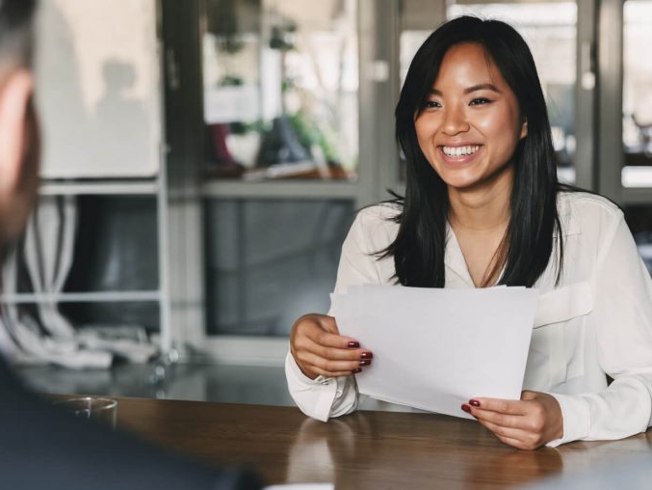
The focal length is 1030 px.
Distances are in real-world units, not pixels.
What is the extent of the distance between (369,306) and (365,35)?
334 cm

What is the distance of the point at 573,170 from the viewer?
4.50 metres

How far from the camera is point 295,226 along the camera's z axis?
16.0 feet

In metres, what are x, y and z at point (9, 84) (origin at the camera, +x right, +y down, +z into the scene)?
(-0.17, -0.09, 0.56)

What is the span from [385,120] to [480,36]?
109 inches

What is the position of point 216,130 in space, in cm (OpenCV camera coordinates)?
(-52, -54, 492)

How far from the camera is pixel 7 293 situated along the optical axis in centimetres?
485

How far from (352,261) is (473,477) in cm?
82

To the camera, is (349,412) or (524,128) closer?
(349,412)

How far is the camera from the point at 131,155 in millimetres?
4576

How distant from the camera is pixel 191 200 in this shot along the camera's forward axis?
194 inches

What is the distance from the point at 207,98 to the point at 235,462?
374 centimetres

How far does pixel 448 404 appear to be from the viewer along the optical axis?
1468 mm

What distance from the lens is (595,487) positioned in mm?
439

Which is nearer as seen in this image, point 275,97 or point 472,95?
point 472,95

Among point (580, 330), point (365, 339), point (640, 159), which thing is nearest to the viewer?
point (365, 339)

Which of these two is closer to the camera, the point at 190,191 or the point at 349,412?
the point at 349,412

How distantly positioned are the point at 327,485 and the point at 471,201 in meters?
0.94

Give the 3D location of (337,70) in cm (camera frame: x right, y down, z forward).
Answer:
(5, -80, 475)

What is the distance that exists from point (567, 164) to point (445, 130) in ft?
9.13

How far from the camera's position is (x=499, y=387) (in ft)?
4.54

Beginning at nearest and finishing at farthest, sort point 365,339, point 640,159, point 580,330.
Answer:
point 365,339
point 580,330
point 640,159

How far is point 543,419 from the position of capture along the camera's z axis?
1.33 meters
